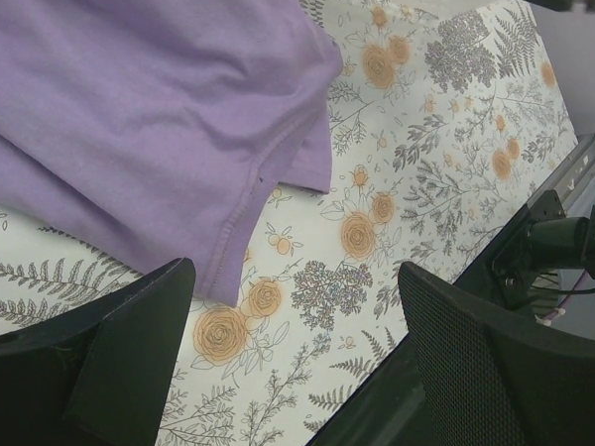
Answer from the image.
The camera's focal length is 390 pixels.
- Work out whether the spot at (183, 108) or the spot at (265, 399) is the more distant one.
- the spot at (265, 399)
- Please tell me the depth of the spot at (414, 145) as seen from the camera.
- 40.0 cm
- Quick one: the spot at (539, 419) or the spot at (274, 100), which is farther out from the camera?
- the spot at (274, 100)
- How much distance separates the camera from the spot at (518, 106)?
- 52.4 cm
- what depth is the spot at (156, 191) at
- 22.2 cm
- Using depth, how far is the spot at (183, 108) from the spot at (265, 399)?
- 21.0 cm
